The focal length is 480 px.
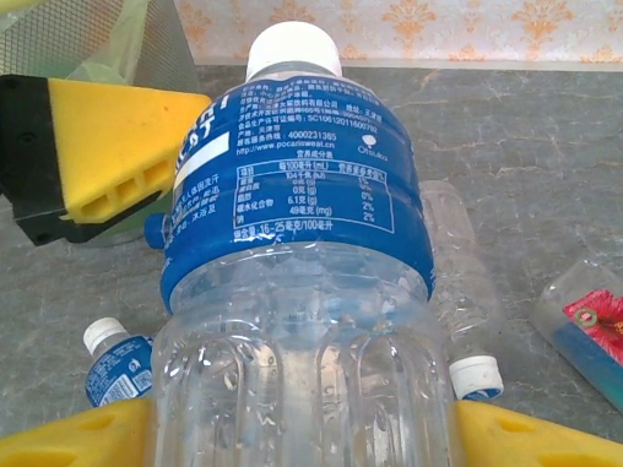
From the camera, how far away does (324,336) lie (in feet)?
0.261

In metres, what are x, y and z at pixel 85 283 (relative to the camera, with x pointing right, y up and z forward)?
(-0.214, -0.047, 0.447)

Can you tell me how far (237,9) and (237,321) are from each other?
1.994ft

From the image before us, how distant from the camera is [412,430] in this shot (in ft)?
0.254

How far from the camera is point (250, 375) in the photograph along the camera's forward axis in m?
0.077

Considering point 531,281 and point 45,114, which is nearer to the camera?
point 45,114

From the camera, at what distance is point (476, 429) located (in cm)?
8.0

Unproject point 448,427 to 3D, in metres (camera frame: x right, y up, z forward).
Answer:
(0.023, -0.033, 0.081)

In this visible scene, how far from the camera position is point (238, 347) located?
8.0cm

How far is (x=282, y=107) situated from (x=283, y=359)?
0.057 m

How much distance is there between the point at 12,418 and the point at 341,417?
16.08 inches

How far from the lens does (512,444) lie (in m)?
0.072

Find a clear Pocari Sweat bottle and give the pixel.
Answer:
(294, 260)

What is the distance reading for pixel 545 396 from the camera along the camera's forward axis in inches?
12.80

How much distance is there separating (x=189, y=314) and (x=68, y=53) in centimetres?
28.5

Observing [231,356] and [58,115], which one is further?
[58,115]

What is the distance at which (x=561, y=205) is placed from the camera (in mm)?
415
